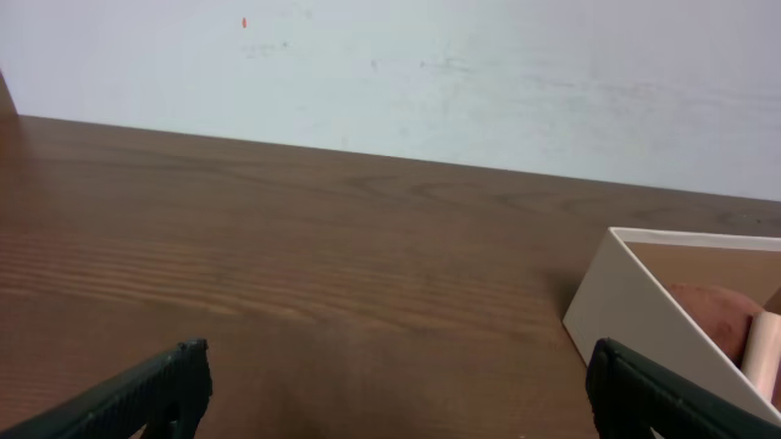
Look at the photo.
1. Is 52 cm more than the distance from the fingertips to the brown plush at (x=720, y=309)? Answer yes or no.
Yes.
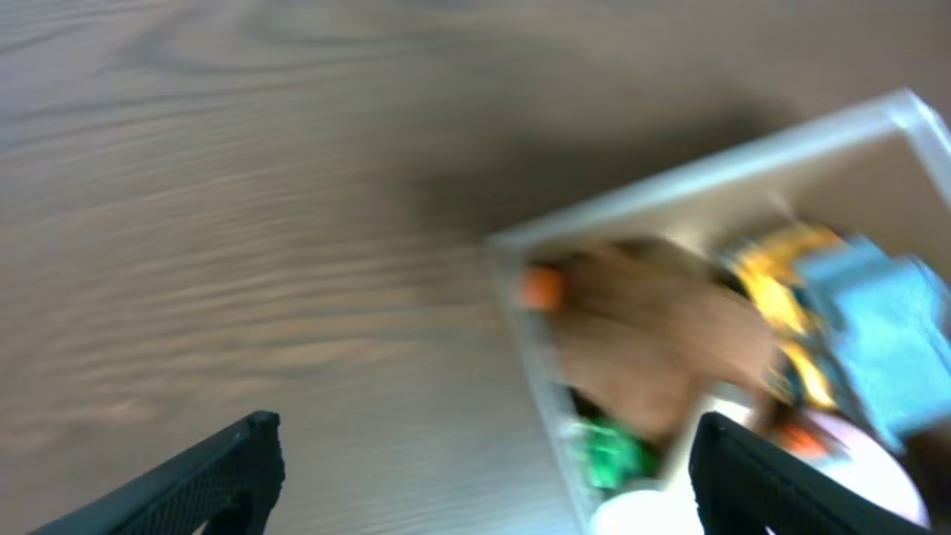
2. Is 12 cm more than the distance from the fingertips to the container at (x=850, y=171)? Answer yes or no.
No.
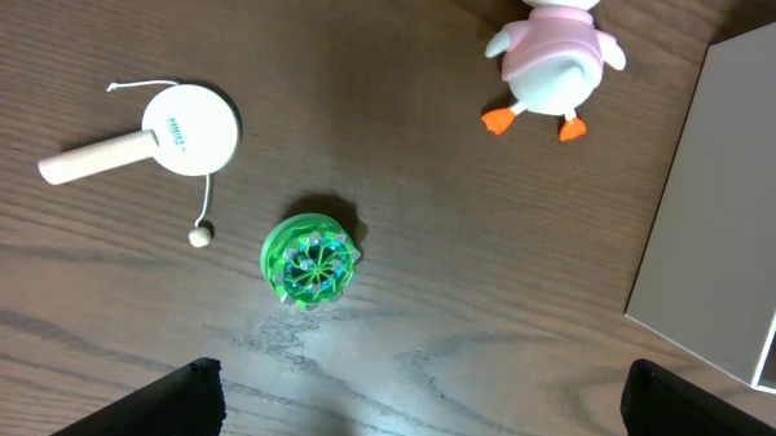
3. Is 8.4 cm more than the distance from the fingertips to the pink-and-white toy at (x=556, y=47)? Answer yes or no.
No.
